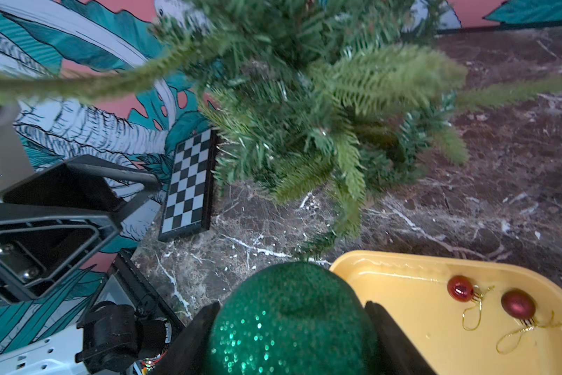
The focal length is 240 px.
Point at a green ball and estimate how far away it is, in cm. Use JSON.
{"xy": [294, 333], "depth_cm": 6.4}
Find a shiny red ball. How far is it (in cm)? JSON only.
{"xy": [460, 287], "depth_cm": 28.5}
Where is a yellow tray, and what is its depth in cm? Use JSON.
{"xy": [553, 358], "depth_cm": 24.3}
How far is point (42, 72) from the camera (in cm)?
47.3
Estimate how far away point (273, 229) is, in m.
0.467
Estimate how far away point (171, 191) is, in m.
0.628
